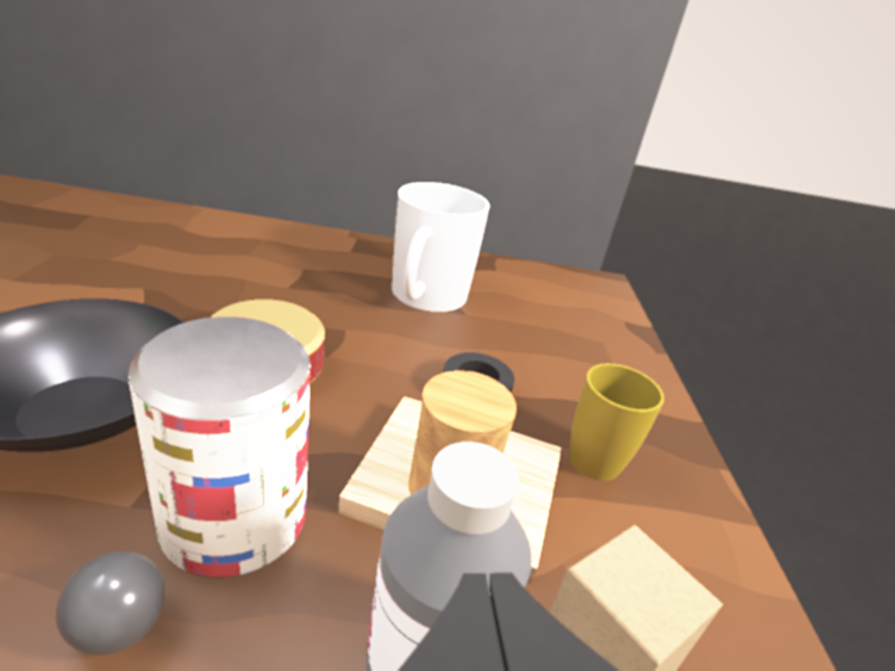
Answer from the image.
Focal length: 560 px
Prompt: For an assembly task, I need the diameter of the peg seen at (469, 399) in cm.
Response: 5

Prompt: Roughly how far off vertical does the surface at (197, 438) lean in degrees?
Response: 0

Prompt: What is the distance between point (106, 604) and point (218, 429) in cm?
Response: 8

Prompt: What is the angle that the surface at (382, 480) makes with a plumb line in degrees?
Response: 90

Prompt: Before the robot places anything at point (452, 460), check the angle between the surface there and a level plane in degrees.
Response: 0

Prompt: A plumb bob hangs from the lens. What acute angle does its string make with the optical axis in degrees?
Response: 58

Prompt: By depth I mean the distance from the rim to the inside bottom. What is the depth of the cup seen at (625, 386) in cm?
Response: 6

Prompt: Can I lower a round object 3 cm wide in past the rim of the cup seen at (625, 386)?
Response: Yes.

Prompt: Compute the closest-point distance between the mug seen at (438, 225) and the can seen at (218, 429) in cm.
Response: 20

